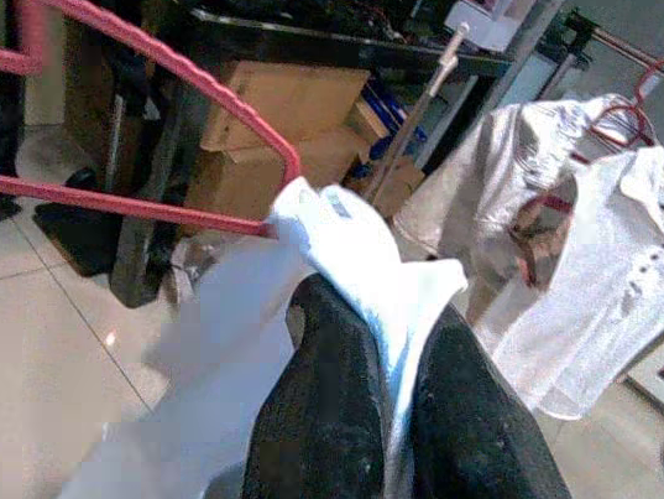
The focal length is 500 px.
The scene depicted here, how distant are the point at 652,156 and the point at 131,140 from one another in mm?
1025

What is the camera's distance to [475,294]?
0.929 meters

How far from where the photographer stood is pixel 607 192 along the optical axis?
69.6 centimetres

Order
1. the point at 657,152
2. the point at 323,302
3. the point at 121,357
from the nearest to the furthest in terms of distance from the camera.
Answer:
1. the point at 323,302
2. the point at 657,152
3. the point at 121,357

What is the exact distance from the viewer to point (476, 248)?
85.2 centimetres

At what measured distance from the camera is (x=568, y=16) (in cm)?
78.1

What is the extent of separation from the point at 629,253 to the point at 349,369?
0.812m

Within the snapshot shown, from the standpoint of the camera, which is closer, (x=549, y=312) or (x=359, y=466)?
(x=359, y=466)

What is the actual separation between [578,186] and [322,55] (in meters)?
0.586

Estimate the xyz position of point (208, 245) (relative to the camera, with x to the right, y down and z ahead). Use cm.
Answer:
(-27.5, -0.8, 111.0)

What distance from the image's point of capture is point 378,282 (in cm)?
8.2

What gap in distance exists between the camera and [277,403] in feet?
0.211

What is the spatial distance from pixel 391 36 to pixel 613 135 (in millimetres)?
574

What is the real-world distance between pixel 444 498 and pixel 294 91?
107.5 cm

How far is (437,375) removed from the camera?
6.6cm

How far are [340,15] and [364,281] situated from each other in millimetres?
1137

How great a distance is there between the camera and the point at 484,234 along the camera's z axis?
2.730 feet

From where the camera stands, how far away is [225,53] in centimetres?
86.8

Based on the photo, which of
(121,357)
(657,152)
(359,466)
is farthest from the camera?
(121,357)

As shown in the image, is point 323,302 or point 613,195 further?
point 613,195

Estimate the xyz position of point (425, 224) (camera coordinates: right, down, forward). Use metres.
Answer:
(0.171, -0.044, 0.898)

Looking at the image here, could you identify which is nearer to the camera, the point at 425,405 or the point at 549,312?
the point at 425,405

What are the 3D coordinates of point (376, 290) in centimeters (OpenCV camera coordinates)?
(0.7, 0.7, 8.1)
